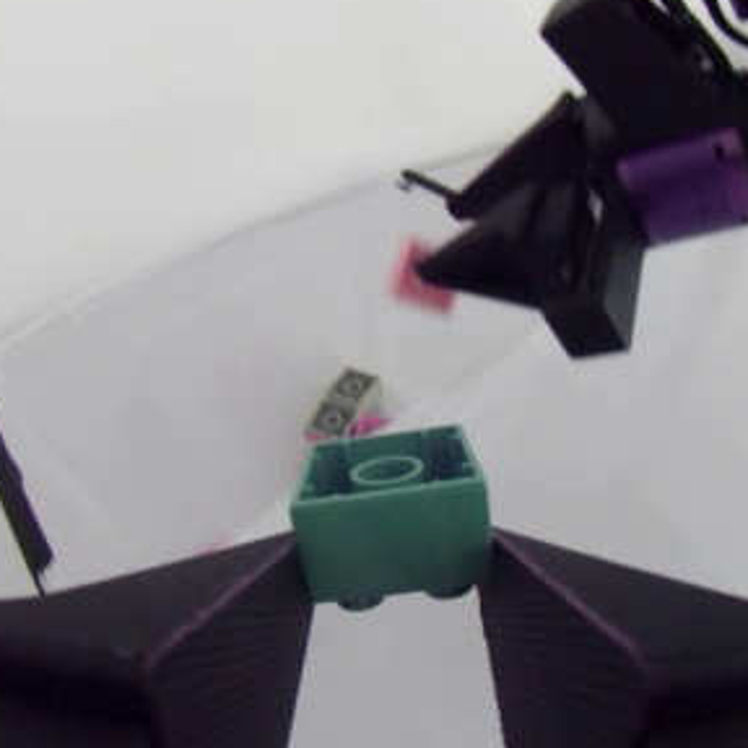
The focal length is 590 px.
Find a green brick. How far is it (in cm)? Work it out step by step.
Location: (390, 512)
Opposite edges: (294, 530), (490, 507)
Apparent size = √((490 − 294)² + (530 − 507)²) = 197 px
Actual size ≈ 3.2 cm
Depth = focal length × actual size / apparent size = 590 × 3.2 / 197 = 9.6 cm
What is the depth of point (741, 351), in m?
0.49
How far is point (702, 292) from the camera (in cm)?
55.2
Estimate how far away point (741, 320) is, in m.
0.52
